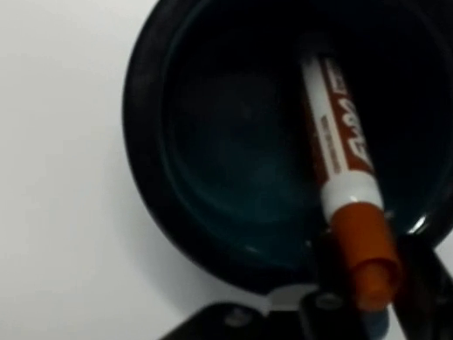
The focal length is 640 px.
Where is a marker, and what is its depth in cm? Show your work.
Pixel: (339, 124)
Endpoints: (320, 191), (374, 175)
Apparent span = sqrt((374 - 320)^2 + (191 - 175)^2) = 56 px
Actual span ≈ 1.5 cm
Depth = focal length * actual span / apparent span = 640 * 1.5 / 56 = 17.1 cm
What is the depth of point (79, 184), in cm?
25.4
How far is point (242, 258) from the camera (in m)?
0.171
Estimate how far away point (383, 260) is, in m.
0.151
